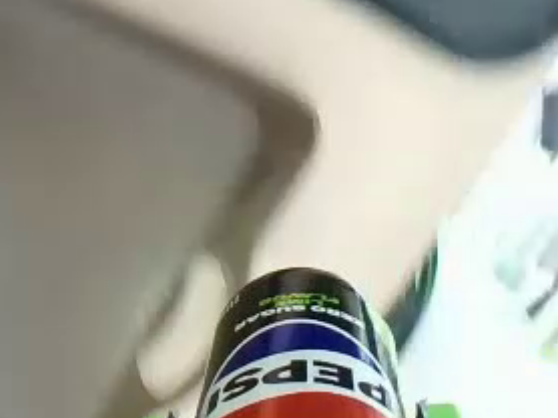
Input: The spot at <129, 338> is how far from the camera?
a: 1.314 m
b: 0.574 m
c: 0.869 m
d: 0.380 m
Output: d
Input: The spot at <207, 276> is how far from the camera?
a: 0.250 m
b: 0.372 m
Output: b
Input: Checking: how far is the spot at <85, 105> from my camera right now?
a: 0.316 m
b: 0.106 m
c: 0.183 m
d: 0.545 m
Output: a
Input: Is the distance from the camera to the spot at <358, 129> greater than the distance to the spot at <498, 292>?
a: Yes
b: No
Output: b
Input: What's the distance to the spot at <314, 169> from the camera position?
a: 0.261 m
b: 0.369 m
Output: b
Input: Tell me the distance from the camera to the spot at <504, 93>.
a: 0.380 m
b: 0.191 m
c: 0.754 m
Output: a
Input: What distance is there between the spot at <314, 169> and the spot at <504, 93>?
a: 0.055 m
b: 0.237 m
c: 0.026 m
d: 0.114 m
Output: d
